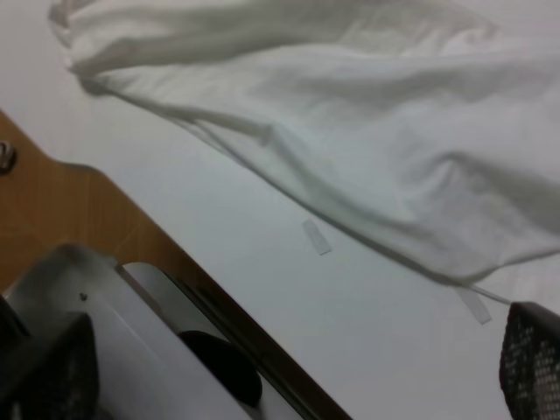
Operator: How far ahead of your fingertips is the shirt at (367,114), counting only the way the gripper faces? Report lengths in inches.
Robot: ~12.4 in
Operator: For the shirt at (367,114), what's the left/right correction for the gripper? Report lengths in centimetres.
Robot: Right: 6.7 cm
